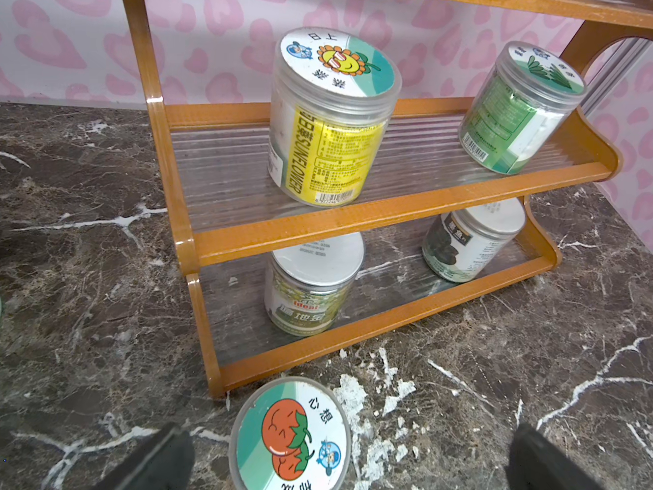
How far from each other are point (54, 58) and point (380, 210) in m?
0.496

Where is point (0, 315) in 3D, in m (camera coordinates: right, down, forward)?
(-0.293, 0.060, 0.316)

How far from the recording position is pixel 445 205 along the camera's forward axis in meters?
0.281

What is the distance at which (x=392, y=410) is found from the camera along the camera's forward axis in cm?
33.1

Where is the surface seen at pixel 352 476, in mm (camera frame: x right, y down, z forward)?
(24, 196, 292)

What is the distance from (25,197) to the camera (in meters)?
0.391

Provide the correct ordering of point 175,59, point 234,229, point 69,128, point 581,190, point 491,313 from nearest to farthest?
point 234,229
point 491,313
point 69,128
point 175,59
point 581,190

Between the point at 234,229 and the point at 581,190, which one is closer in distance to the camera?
the point at 234,229

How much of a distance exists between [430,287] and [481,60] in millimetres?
447

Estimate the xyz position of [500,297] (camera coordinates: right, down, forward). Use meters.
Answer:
(0.241, 0.069, 0.440)

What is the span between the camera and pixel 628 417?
37.6cm

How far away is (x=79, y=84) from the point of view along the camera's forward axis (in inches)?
19.60

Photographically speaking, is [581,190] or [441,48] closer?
[441,48]

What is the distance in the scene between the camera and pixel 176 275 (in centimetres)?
37.2

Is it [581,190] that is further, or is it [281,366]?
[581,190]

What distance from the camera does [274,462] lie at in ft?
0.709

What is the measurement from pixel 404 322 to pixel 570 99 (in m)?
0.251

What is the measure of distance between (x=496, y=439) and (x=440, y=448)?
0.220 feet

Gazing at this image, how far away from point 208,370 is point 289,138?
19.1cm

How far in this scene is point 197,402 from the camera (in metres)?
0.305

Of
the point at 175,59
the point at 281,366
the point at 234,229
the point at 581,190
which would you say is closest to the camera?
the point at 234,229

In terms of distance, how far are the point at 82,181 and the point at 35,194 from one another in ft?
0.149

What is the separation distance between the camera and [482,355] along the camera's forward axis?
1.262ft
